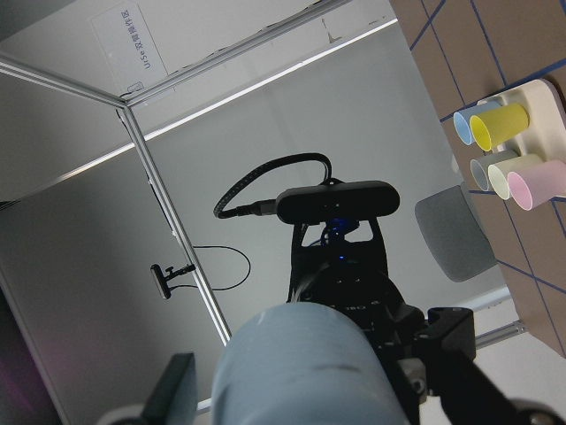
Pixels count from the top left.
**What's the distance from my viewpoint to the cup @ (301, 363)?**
roughly 12.6 centimetres

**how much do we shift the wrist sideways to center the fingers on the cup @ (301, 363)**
left 0.7 centimetres

